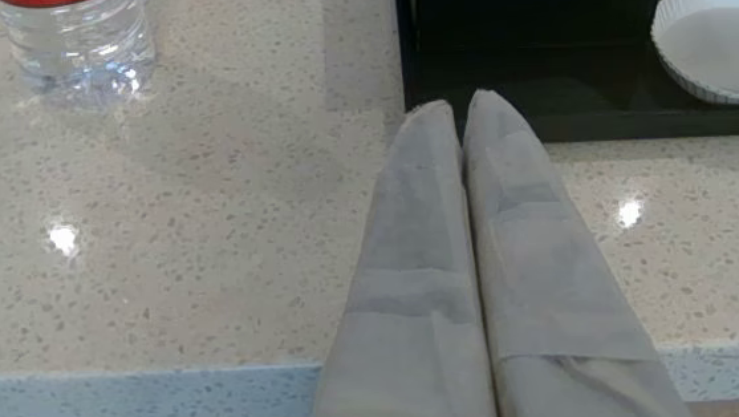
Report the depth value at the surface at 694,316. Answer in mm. about 320 millimeters
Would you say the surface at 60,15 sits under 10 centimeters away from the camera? no
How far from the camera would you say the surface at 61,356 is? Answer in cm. about 31.8 centimeters
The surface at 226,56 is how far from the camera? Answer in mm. about 441 millimeters
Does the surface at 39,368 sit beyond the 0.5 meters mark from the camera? no
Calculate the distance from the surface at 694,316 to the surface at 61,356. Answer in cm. about 23.4 centimeters
